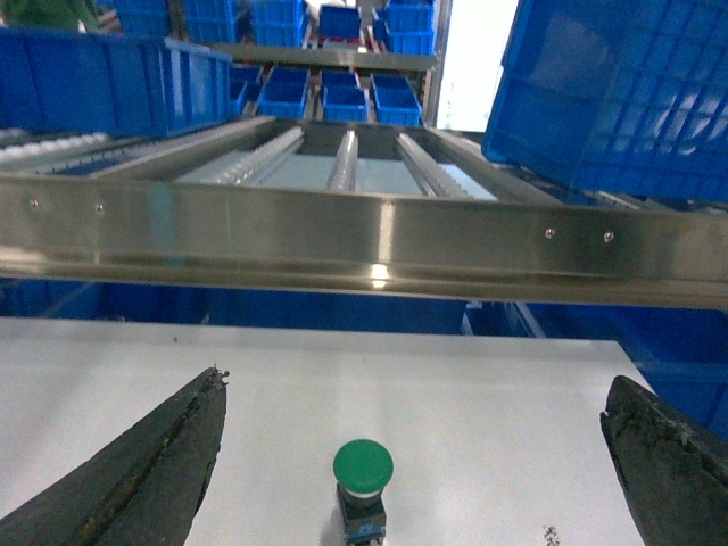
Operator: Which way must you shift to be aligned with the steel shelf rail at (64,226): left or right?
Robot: Left.
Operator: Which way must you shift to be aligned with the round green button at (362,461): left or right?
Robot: Left.
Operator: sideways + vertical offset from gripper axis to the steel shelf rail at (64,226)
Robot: Left 296 millimeters and down 93 millimeters.
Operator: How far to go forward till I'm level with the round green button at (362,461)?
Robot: 112 millimeters.
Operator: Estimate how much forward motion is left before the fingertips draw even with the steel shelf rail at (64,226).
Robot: 302 millimeters.
